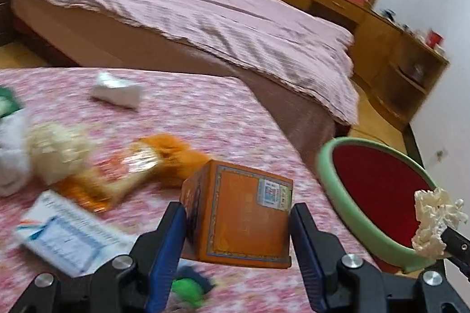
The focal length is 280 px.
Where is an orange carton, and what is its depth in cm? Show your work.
Position in the image: (240, 214)
Endpoints: (234, 266), (238, 164)
Size in pixels = √((238 − 234)² + (266 − 164)²) = 102 px
Actual size ≈ 4.1 cm
Depth = focal length × actual size / size in pixels = 280 × 4.1 / 102 = 11.3 cm
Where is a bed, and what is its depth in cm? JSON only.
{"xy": [177, 16], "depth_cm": 94.3}
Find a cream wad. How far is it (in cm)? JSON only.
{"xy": [59, 151], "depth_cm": 18.9}
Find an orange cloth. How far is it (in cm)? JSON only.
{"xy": [172, 151], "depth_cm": 27.1}
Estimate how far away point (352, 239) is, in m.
0.283
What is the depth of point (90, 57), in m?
1.041
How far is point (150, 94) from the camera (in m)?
0.372
